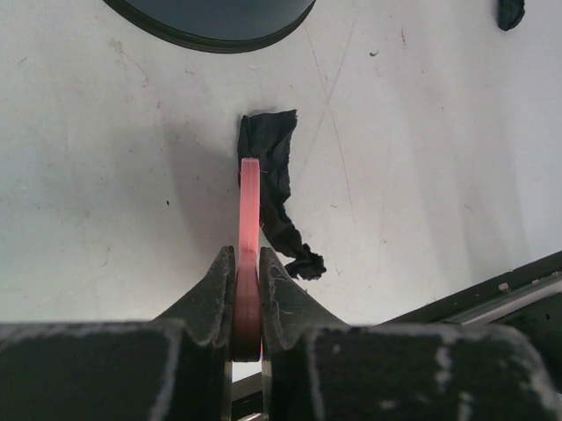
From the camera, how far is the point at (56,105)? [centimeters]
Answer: 25.0 centimeters
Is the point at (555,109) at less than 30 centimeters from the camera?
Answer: no
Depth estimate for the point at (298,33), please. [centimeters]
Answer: 34.1 centimeters
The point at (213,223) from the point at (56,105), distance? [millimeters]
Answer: 138 millimeters
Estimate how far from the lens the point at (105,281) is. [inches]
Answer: 10.0 inches
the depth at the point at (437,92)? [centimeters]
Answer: 40.9 centimeters
